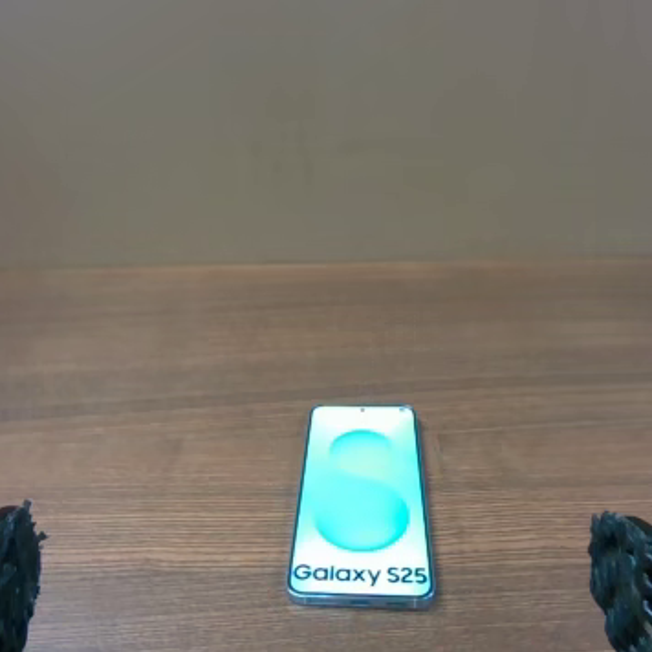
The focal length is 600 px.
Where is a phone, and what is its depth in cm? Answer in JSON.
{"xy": [359, 555], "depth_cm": 29.1}
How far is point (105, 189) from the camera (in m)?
0.583
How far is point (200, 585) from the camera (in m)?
0.286
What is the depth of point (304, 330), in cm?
50.1
